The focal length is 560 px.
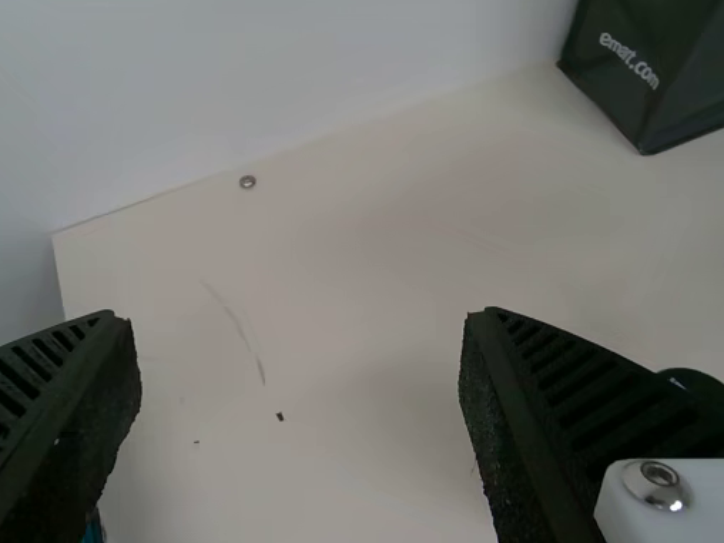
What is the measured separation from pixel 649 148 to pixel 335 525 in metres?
0.386

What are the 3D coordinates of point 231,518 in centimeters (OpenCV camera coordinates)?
(-8.2, 15.5, 34.3)

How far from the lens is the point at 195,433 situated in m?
0.369

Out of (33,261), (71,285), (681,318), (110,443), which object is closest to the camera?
(110,443)

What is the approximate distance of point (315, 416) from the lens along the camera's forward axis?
37.3cm

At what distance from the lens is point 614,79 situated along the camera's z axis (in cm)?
47.8

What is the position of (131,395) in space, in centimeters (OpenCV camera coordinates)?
(-4.9, 2.6, 11.5)

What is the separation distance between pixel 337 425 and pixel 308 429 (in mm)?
19

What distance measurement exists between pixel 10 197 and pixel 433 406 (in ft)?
1.140

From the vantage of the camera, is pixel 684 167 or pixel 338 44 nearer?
pixel 338 44

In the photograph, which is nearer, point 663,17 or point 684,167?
point 663,17

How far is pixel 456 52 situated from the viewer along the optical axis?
1.566 feet

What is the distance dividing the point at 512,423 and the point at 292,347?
1.055 ft

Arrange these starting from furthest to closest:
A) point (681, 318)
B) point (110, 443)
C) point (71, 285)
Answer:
point (71, 285)
point (681, 318)
point (110, 443)

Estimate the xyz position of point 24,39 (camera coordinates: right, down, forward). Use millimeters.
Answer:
(-202, -140, 322)

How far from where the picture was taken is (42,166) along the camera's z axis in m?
0.396

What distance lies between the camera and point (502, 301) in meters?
0.412

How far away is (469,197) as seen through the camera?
459mm

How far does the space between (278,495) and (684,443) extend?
309 millimetres

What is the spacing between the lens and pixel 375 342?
0.398m

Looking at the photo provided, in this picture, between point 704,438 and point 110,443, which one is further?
point 110,443

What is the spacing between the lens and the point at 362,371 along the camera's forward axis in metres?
0.388

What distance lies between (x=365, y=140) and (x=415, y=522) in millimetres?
311
